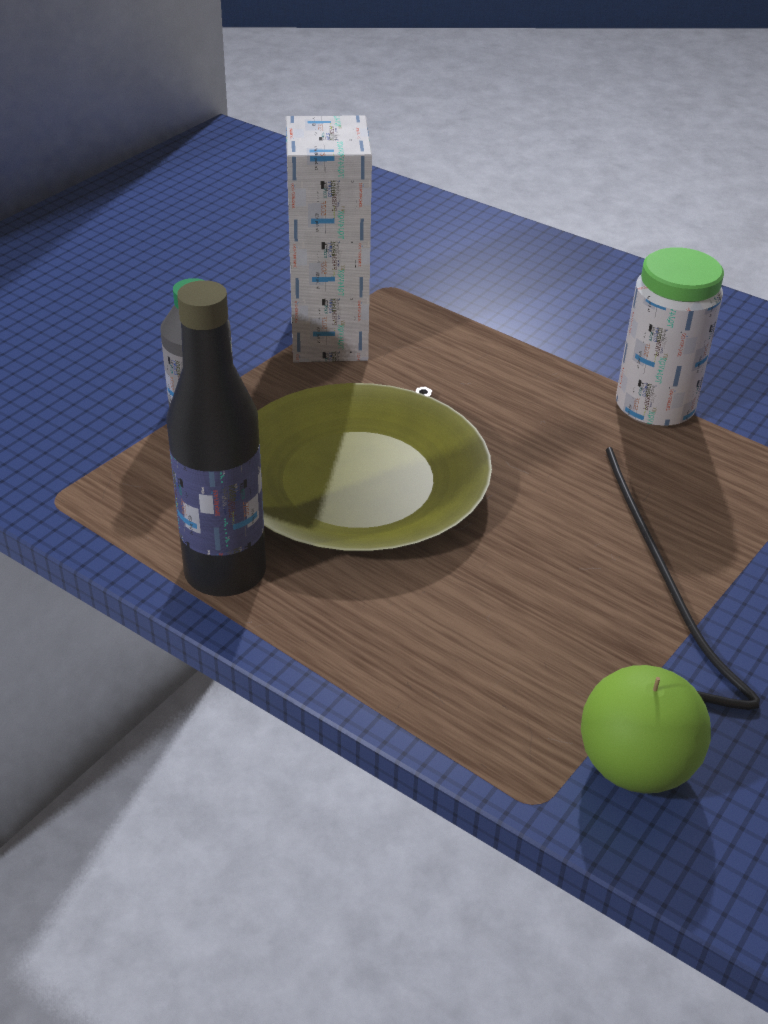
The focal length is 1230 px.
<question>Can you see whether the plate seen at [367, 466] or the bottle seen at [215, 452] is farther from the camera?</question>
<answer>plate</answer>
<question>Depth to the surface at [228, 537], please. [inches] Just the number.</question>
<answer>33.3</answer>
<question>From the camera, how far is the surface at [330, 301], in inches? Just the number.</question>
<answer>42.0</answer>
